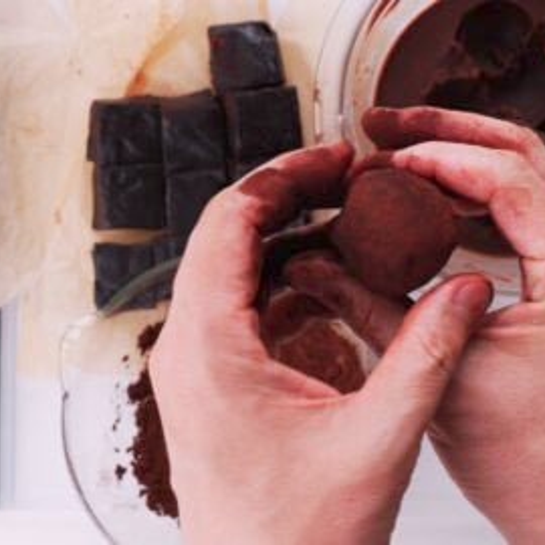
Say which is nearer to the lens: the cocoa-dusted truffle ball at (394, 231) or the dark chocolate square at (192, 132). The cocoa-dusted truffle ball
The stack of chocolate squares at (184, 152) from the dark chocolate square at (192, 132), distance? 1.1 centimetres
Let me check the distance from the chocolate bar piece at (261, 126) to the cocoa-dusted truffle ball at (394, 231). 18.5 centimetres
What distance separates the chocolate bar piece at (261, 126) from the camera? 74.5 centimetres
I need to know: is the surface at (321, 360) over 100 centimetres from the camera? Nope
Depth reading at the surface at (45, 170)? 77.1 centimetres
